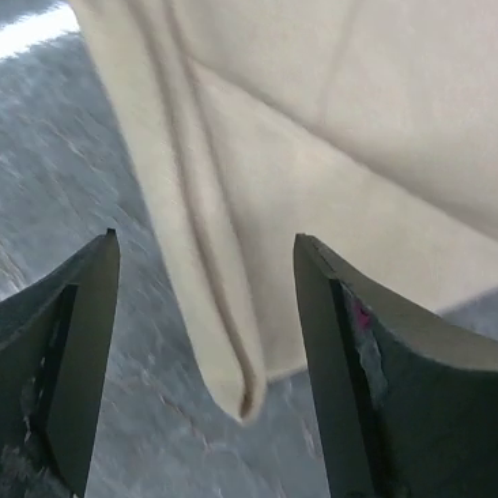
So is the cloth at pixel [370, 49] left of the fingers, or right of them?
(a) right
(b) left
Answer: a
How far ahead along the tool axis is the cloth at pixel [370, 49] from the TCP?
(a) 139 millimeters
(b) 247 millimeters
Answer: a
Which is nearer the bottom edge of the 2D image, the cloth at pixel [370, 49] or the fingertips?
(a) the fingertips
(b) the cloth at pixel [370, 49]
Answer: a
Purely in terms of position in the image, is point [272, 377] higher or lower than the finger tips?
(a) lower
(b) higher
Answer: a
